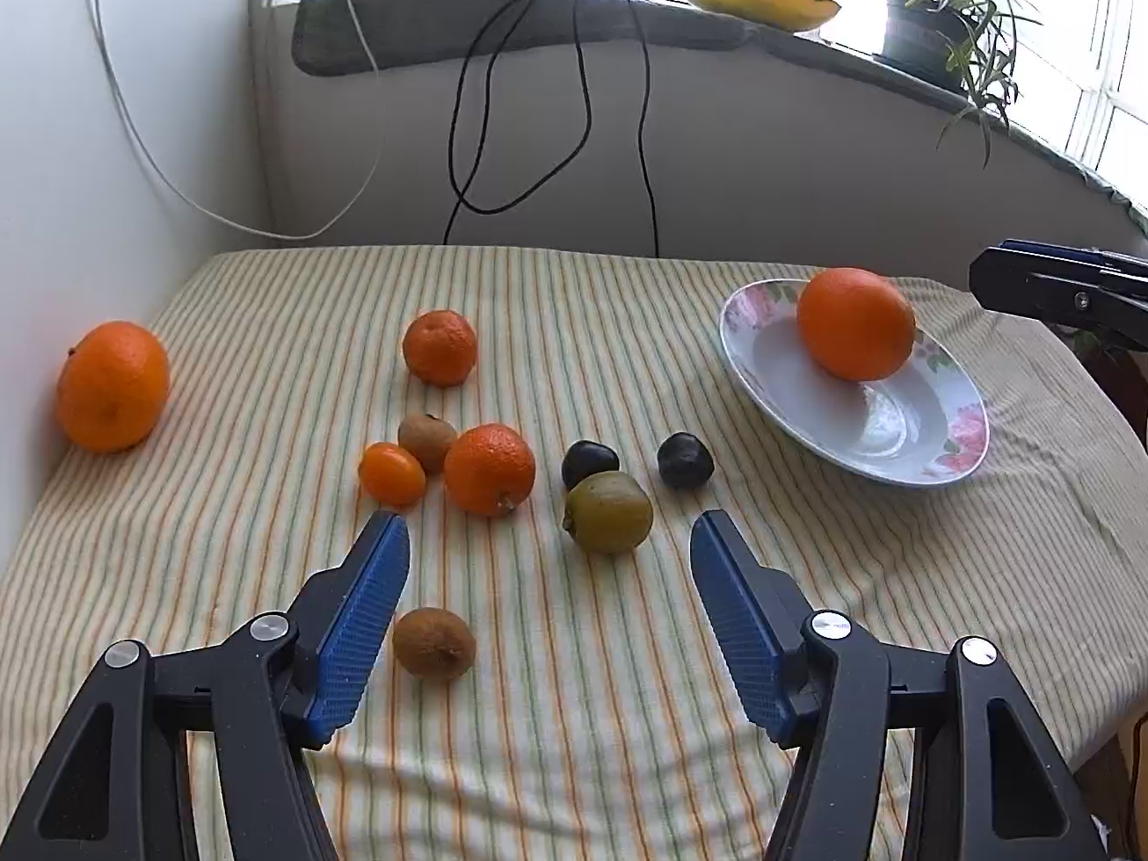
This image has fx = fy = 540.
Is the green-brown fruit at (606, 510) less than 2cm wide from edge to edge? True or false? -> false
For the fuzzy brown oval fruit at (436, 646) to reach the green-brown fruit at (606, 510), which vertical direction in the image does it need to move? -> up
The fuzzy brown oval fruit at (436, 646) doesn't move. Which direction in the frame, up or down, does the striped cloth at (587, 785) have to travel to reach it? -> up
